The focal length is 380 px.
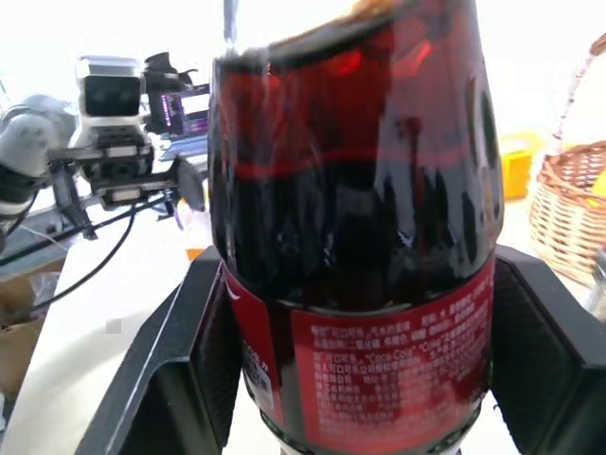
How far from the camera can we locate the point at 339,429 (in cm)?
6.1

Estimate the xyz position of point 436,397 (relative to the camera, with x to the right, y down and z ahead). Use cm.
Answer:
(2.3, 2.8, 6.1)

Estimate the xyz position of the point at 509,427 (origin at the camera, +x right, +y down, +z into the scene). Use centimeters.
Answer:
(3.9, 3.7, 6.9)

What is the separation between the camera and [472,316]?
61 mm

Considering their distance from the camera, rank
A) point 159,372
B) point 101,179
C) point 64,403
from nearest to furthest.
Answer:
1. point 159,372
2. point 101,179
3. point 64,403

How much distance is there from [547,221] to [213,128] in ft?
1.397

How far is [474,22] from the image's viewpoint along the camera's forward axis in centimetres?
6.0

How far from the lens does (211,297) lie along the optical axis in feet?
0.218

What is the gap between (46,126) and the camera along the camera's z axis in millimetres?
301

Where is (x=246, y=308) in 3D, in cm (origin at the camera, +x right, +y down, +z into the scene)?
(-0.9, 1.4, 6.3)

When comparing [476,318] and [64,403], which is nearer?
[476,318]

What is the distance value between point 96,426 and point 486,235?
0.214 feet

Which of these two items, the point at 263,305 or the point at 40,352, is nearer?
the point at 263,305

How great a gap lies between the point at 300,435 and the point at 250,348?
0.017 meters

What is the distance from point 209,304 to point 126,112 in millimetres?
239

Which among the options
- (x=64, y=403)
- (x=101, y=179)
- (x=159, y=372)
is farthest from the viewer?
(x=64, y=403)

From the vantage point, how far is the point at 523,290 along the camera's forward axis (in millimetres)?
66

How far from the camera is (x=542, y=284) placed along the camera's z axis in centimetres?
6.6

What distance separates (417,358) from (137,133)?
0.260 m

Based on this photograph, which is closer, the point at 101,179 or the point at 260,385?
the point at 260,385

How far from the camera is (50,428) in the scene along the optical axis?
337 mm

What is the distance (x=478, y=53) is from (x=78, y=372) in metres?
0.459

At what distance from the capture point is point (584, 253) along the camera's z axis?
36.1 cm
